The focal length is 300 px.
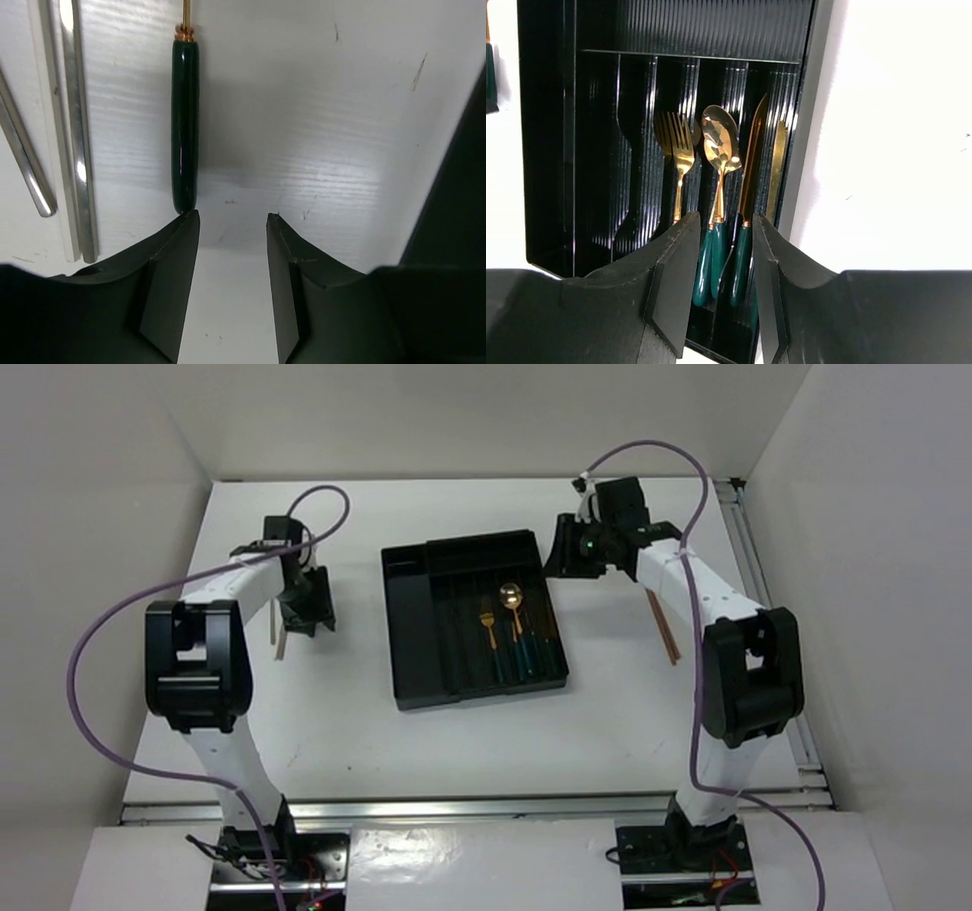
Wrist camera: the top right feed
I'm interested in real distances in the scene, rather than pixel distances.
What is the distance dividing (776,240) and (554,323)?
0.253 ft

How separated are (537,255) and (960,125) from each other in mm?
447

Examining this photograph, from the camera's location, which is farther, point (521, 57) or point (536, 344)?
point (521, 57)

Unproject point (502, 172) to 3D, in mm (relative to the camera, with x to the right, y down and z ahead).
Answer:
(-333, -15, 448)

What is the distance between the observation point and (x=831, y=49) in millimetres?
228

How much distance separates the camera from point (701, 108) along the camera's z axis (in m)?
0.249

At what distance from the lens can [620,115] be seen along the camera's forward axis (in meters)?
0.288

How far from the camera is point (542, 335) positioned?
3.4cm

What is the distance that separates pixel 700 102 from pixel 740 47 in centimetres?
5.9

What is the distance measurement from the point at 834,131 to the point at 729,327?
20.5 cm

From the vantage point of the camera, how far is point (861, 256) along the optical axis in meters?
0.243

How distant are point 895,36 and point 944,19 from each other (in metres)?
0.029

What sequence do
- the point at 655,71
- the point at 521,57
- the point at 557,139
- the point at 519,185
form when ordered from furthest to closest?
1. the point at 519,185
2. the point at 557,139
3. the point at 521,57
4. the point at 655,71

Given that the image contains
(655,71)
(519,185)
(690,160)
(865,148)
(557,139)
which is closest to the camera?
(865,148)

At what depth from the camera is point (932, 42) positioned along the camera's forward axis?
19.9 cm

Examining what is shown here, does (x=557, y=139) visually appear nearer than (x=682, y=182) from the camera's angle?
No

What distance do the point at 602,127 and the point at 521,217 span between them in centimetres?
24.2

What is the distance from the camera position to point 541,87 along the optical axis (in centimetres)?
33.8

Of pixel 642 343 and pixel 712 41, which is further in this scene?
pixel 712 41

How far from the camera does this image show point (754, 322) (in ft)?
0.910

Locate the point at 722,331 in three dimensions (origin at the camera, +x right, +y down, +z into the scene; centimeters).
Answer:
(-0.6, 13.9, 28.0)

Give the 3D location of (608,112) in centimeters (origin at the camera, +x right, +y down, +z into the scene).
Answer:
(-12.6, -7.2, 31.7)

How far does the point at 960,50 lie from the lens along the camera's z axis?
19.3cm
